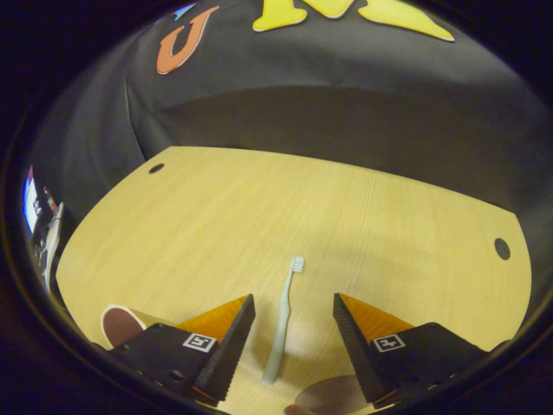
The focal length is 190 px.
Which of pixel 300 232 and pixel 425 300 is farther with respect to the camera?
pixel 300 232

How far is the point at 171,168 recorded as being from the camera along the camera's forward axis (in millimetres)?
477

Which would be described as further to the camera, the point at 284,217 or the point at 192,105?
the point at 192,105

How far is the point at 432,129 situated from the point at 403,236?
0.208 metres

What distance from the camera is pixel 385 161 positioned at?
29.5cm

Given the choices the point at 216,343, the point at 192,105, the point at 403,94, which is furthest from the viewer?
the point at 192,105

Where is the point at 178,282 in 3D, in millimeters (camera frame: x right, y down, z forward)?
(-135, 110, 203)

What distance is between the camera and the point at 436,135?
0.635 ft

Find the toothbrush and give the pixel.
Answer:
[283, 319]

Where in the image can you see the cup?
(121, 324)

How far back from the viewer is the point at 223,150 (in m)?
0.493

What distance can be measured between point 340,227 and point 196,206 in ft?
0.835

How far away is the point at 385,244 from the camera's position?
7.87 inches

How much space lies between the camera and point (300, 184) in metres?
0.320

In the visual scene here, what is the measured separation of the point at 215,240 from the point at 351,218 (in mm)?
194

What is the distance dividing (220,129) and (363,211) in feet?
1.355

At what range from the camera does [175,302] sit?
0.587 feet

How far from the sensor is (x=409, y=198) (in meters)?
0.253

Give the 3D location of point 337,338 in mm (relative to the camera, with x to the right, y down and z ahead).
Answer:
(54, 143, 128)
